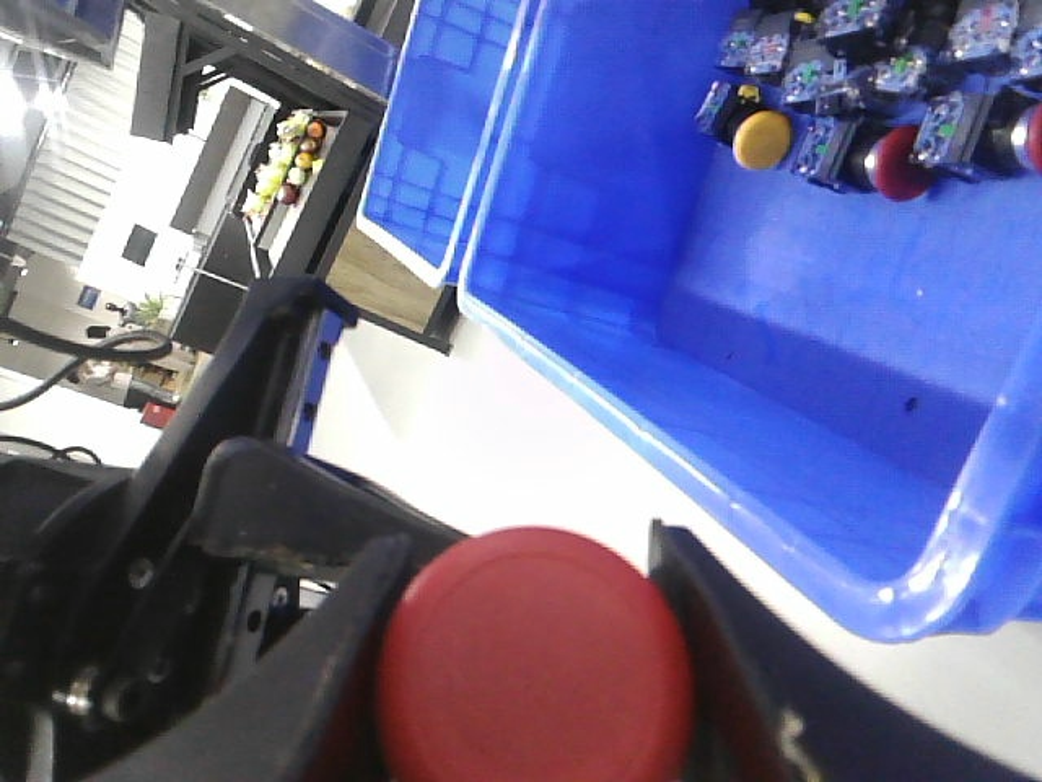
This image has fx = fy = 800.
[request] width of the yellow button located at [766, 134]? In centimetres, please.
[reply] I'd put it at 3.6 cm.
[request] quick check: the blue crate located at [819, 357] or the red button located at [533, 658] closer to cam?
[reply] The red button, by the look of it.
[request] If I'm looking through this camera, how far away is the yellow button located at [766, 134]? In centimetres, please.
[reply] 51.8 cm from the camera.
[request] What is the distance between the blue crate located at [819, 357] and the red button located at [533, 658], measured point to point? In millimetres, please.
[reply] Best guess: 409 mm.
